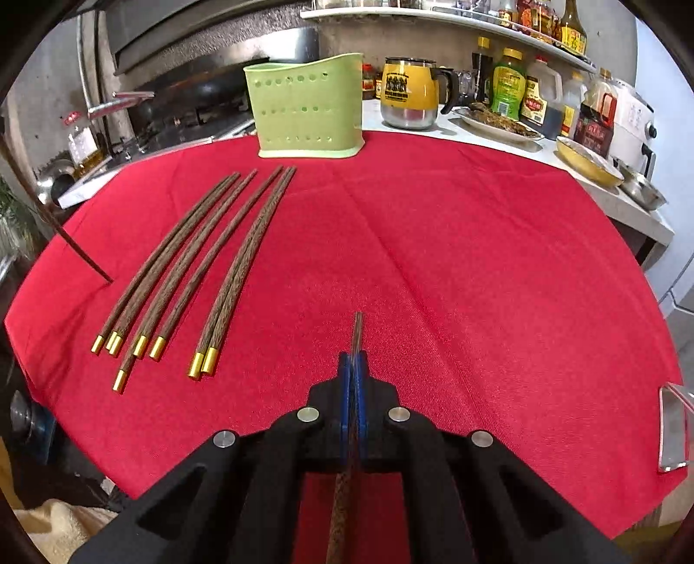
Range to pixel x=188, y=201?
The depth is 25.9 centimeters.
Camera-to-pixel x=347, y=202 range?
Close to 23.1 centimeters.
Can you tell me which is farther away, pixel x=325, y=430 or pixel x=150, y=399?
The more distant is pixel x=150, y=399.
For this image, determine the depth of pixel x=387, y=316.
Around 15.5 centimeters.
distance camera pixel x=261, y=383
Looks like 13.0 centimeters.
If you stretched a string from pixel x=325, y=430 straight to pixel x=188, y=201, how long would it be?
They're about 30.3 centimeters apart.
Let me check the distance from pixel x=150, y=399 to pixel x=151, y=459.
Around 3.8 centimeters, point to point.
